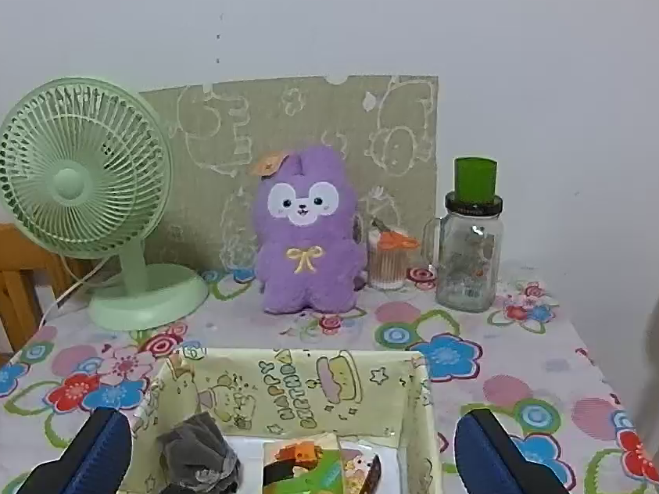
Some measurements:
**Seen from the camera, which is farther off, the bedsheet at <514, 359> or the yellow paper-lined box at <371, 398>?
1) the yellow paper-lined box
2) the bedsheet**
2

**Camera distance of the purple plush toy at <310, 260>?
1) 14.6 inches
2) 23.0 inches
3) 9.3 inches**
2

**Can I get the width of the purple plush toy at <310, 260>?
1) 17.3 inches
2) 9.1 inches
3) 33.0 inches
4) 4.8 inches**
4

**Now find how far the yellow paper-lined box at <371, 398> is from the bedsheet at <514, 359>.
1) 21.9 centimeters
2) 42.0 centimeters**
1

